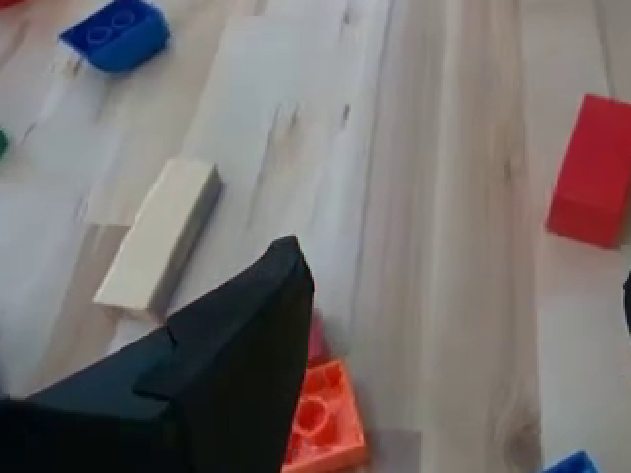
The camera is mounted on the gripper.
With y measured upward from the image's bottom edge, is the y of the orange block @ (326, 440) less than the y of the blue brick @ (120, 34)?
yes

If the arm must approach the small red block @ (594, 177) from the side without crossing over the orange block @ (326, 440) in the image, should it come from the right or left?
right

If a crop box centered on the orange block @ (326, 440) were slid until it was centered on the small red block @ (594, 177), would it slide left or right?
right

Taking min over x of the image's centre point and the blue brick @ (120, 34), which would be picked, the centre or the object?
the object

